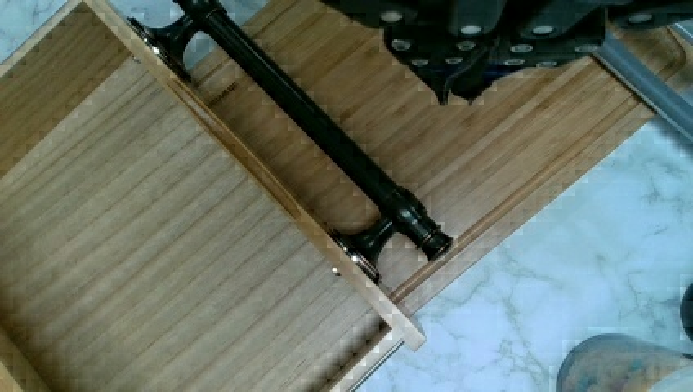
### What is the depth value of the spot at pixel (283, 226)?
43.2 cm

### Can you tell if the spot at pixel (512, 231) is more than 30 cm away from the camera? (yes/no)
yes

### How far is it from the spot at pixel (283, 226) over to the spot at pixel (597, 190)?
26.6 cm

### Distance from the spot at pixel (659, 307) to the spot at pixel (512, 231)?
13.1 cm

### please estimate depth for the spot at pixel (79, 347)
43.5 cm

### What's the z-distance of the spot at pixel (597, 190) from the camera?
42.5 cm

